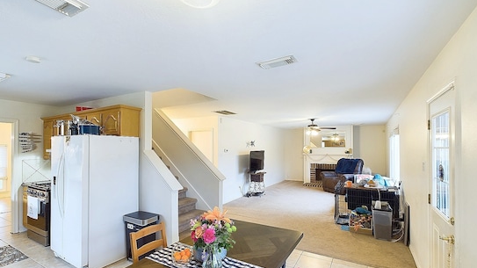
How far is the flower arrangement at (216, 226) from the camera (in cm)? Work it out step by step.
Edges: (190, 229), (236, 229)
Physical size ≈ 30.3 cm
Size in the image = 236 − 190 = 46 px
Focal length ≈ 240 px
Distance = focal length × physical size ÷ size in the image = 240 × 30.3 ÷ 46 = 158.1 cm
